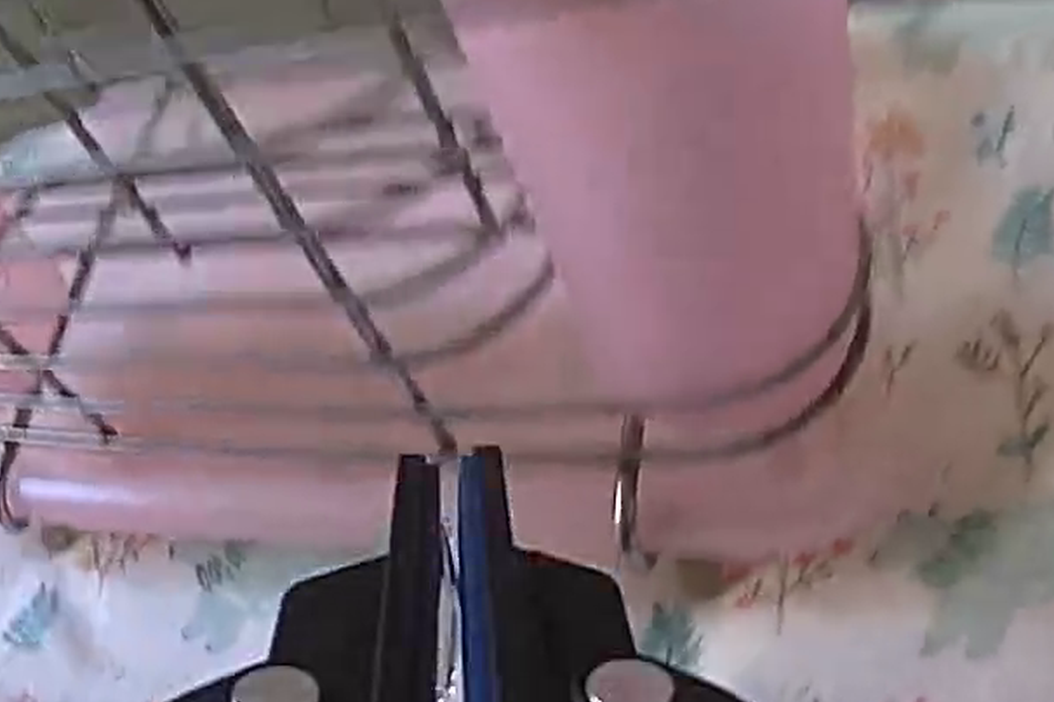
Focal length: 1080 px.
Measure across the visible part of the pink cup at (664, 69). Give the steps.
Physical span ~ 5.4 cm
Edge pixels: (475, 89), (847, 51)
Span in pixels = sqrt((847 - 475)**2 + (89 - 51)**2) = 374 px
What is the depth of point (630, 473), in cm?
21.2
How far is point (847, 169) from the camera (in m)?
0.167
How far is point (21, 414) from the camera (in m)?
0.287
